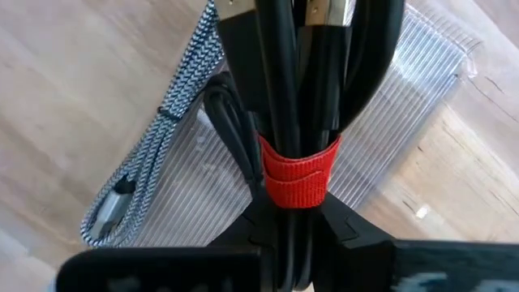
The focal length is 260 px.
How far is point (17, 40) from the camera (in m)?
0.139
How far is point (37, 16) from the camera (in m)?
0.137
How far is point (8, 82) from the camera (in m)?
0.142
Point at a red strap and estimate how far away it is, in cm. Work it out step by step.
Position in the image: (296, 177)
Edge pixels: (264, 172), (330, 172)
Apparent size = 330 − 264 = 66 px
Physical size ≈ 1.8 cm
Distance from the camera = focal length × physical size / apparent size = 260 × 1.8 / 66 = 7.1 cm
